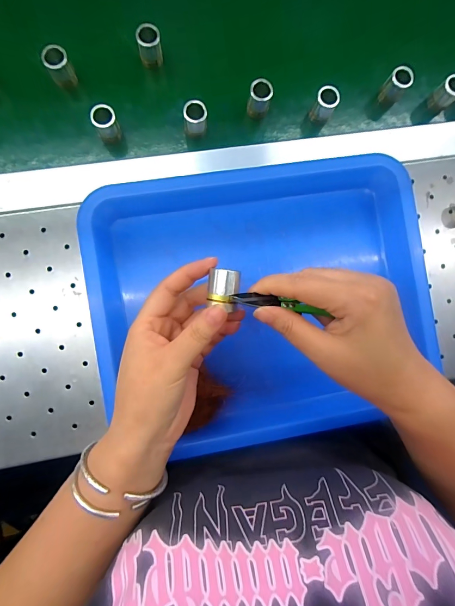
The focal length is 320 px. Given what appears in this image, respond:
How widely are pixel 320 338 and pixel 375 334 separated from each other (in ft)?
0.105

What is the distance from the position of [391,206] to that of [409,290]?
0.087 m

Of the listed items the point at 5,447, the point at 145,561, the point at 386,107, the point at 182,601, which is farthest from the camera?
the point at 386,107

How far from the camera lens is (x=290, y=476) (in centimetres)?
24.2

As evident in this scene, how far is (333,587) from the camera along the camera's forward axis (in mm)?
178

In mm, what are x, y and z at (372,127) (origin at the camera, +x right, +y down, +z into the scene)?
(163, -198, 356)

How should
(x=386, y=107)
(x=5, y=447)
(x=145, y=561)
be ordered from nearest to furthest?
(x=145, y=561) < (x=5, y=447) < (x=386, y=107)

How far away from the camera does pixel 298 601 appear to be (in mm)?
173

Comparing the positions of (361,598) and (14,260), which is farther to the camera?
(14,260)

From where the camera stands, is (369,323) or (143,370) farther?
(143,370)

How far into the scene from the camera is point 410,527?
0.194m

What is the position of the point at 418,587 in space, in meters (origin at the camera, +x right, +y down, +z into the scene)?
(0.102, 0.152, 0.169)

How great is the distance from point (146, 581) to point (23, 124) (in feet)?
1.316

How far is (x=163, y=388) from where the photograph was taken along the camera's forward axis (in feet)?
0.679

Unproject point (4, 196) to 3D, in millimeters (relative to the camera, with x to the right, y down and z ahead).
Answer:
(-220, -105, 312)

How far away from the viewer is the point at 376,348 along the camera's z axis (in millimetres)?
191

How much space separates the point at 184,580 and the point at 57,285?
26.3cm

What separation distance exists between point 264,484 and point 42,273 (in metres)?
0.279

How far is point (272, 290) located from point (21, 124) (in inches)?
12.30

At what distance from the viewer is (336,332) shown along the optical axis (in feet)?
0.662

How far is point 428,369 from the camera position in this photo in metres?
0.221

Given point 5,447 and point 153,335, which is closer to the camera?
point 153,335

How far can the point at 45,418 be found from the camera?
311 mm
